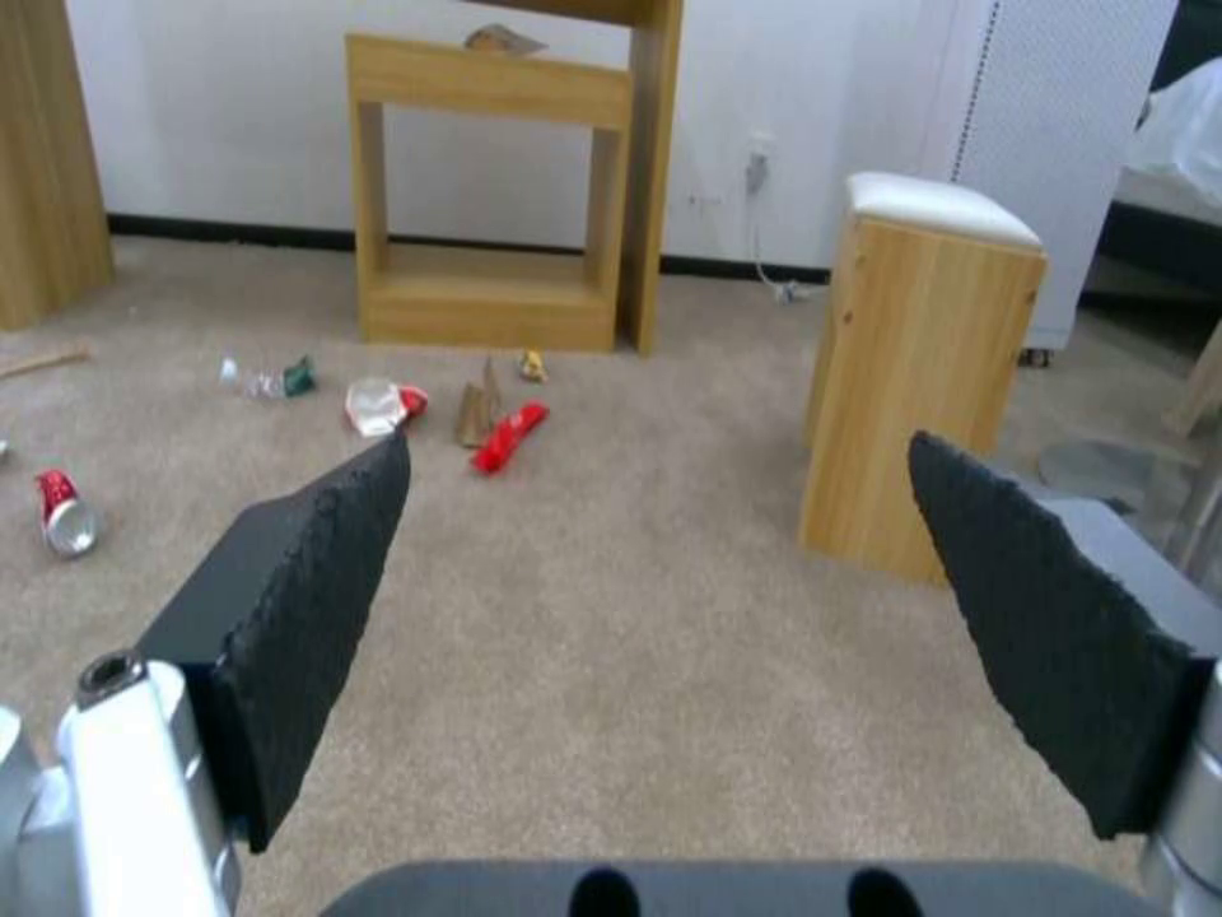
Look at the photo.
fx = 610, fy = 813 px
> The length of the crushed red can at (70, 520) is what?
(A) 10 centimeters
(B) 5 centimeters
A
> Camera distance of the crushed red can at (70, 520)?
(A) 44 centimeters
(B) 75 centimeters
B
